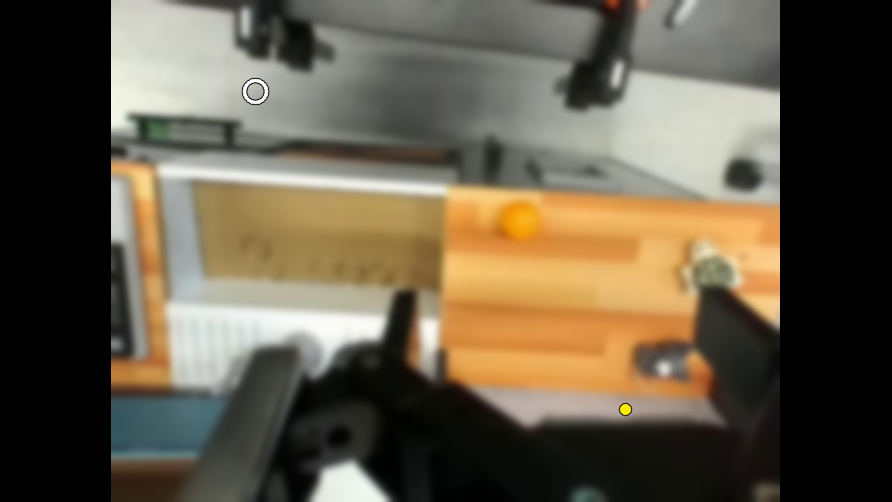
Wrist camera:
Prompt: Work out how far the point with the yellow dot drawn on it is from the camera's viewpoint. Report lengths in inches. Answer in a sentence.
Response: The camera sees the point with the yellow dot drawn on it at a depth of 23.3 inches.

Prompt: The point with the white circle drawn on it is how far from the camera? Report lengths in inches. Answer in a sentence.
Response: The depth at the point with the white circle drawn on it is 43.5 inches.

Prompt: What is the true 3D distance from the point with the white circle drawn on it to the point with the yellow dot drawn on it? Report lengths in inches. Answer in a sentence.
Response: The direct distance between the point with the white circle drawn on it and the point with the yellow dot drawn on it works out to 37.6 inches.

